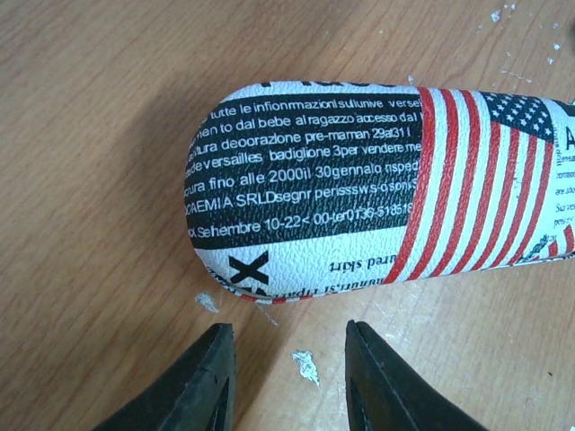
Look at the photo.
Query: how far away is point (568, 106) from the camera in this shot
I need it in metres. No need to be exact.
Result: 0.12 metres
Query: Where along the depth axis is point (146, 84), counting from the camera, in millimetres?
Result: 113 millimetres
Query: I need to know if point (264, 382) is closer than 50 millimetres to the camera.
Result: No
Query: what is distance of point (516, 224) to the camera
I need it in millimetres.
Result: 107 millimetres
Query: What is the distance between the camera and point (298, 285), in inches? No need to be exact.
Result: 4 inches
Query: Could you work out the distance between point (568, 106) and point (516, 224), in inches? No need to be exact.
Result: 2 inches
